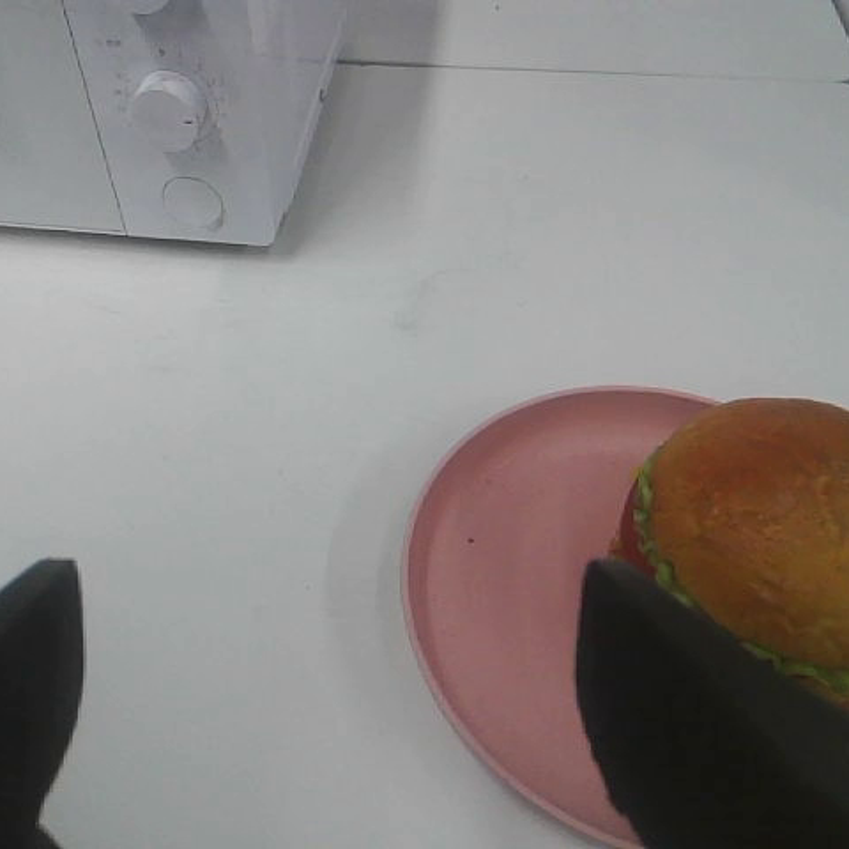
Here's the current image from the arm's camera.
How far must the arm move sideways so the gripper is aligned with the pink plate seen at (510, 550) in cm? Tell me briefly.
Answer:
Roughly 8.5cm right for the pink plate seen at (510, 550).
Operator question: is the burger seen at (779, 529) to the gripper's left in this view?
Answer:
no
